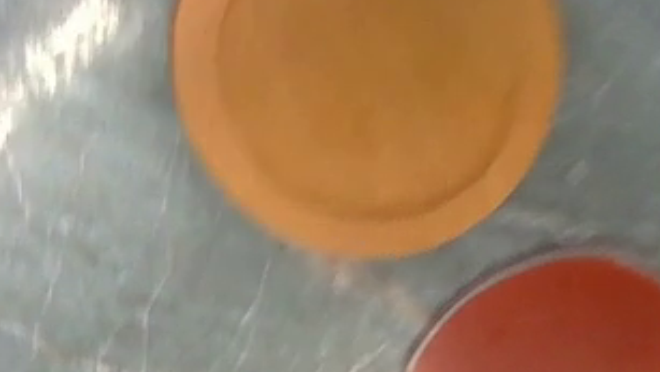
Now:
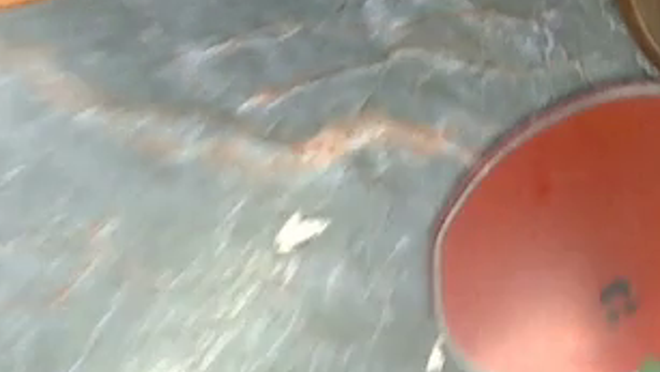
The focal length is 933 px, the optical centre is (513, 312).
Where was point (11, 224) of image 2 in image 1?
out of view
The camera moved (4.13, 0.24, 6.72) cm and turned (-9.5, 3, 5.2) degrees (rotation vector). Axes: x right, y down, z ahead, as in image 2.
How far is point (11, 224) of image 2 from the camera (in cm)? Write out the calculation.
Match in image 1: out of view, so can't triangulate
Depth ≈ 17.7 cm
